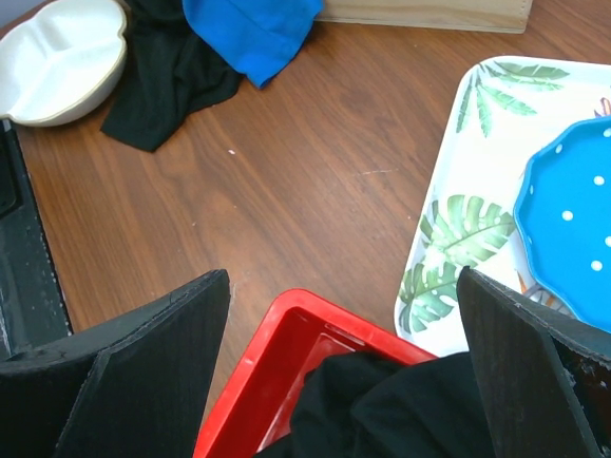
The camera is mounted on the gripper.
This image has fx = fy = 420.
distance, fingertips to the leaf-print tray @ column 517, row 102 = 32.7 cm
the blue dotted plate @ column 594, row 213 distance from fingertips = 27.2 cm
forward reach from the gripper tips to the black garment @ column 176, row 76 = 35.0 cm
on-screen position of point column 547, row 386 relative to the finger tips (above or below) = below
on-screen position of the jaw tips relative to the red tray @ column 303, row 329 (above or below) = above
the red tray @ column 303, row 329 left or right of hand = left
